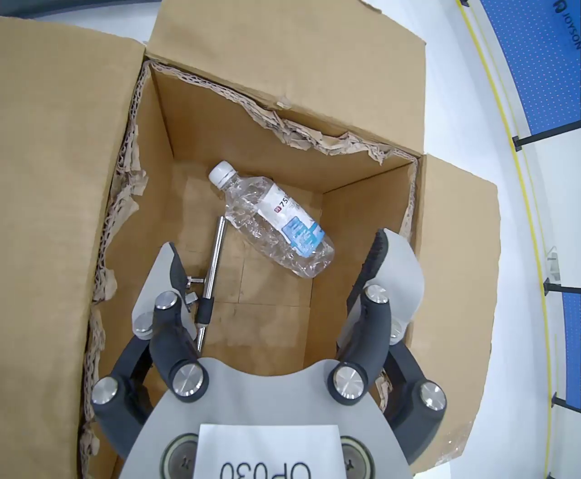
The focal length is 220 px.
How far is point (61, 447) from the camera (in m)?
0.111
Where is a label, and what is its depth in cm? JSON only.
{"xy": [301, 232], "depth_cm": 25.8}
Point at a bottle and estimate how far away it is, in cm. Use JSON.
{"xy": [271, 220], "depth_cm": 25.3}
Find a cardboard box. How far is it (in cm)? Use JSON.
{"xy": [265, 87], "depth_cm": 14.6}
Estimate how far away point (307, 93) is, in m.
0.156
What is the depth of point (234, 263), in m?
0.290
